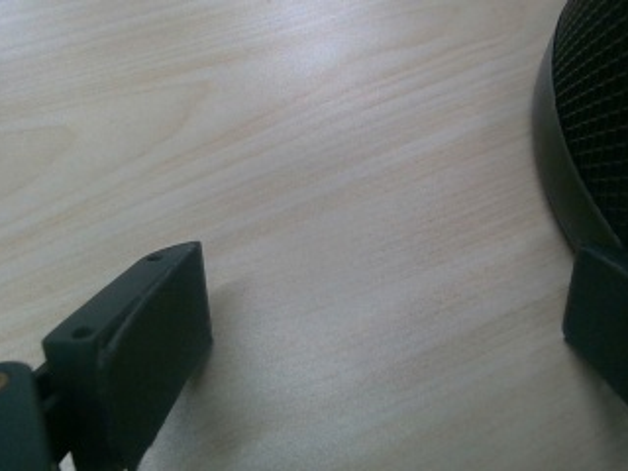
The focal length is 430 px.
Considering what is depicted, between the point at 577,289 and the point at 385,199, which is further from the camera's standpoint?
the point at 385,199

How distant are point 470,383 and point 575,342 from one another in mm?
26

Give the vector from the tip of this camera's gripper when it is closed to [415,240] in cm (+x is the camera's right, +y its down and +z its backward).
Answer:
(0.9, -0.6, -0.1)

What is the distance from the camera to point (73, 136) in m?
0.136

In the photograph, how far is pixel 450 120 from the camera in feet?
0.433

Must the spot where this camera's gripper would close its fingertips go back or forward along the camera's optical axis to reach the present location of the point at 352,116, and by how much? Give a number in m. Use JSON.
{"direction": "forward", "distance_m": 0.022}

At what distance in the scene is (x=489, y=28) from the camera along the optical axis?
0.152m

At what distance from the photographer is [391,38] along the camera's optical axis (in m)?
0.151

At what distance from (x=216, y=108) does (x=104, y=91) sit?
0.039m

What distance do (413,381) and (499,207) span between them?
2.16 inches

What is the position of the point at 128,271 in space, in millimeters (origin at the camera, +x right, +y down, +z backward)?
(-32, 6, -77)

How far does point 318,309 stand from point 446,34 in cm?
11.2

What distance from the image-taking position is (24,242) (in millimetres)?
119

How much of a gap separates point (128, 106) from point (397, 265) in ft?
0.328

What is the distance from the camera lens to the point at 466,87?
0.138 meters

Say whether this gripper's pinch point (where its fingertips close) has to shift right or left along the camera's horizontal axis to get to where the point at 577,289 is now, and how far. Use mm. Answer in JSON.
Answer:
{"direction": "right", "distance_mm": 36}

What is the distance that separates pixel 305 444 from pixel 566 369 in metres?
0.062

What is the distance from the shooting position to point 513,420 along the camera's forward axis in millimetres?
91

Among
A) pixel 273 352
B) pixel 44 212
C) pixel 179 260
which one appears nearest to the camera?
pixel 179 260

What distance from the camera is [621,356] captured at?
0.072 meters

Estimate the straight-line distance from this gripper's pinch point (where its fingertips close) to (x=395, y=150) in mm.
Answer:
37

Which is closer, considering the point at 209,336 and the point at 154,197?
the point at 209,336

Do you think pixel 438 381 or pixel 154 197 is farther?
pixel 154 197

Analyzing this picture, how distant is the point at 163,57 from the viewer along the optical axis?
0.497 ft

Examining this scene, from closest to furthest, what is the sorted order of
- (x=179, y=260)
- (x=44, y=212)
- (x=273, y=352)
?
(x=179, y=260) < (x=273, y=352) < (x=44, y=212)

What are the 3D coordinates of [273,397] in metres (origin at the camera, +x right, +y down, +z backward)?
(-0.009, 0.037, -0.097)

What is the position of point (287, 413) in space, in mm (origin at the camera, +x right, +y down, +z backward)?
(-6, 39, -95)
